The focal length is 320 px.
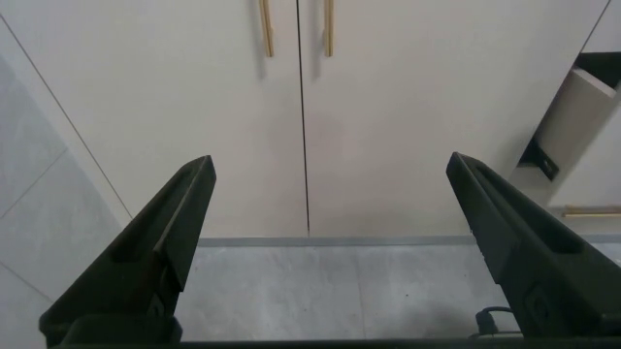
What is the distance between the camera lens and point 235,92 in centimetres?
48.9

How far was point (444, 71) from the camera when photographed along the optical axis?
469 millimetres

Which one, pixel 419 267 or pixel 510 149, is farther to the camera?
pixel 419 267

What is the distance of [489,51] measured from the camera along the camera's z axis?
1.476 ft

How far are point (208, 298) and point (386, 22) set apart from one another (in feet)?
2.204

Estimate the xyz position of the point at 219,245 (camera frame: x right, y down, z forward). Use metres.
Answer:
(-0.237, 0.178, 0.841)

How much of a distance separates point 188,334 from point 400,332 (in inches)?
17.98

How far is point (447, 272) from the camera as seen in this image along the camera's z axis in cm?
77.1

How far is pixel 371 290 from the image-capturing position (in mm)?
743

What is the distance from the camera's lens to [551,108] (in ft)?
1.741

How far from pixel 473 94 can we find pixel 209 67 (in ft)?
1.337

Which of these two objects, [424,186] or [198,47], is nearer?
[198,47]

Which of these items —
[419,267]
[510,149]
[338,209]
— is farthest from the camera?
[419,267]

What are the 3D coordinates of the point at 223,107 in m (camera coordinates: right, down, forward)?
(-0.136, -0.114, 0.505)

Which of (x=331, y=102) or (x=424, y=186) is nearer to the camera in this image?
(x=331, y=102)

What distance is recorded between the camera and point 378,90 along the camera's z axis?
490 mm

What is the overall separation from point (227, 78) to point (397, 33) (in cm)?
25.0

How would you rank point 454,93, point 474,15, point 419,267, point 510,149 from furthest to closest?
point 419,267 > point 510,149 > point 454,93 > point 474,15

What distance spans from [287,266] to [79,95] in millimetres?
556

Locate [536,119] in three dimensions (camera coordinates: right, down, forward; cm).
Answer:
(38.1, -9.9, 52.7)

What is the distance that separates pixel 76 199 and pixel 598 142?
0.861 m

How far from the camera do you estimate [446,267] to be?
782mm

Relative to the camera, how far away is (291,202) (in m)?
0.657
